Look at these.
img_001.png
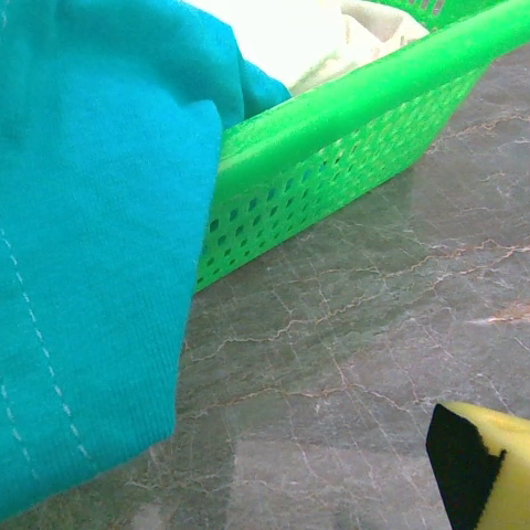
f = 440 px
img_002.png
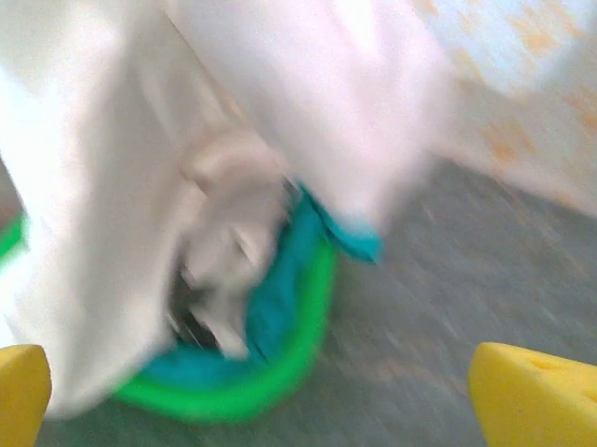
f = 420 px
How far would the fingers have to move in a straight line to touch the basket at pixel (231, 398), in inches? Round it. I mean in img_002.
5 inches

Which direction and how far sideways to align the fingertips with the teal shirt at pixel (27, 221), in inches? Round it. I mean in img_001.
1 inch left

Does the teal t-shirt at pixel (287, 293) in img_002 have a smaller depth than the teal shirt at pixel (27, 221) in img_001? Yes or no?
no

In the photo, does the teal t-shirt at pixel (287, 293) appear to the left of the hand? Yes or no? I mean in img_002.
no

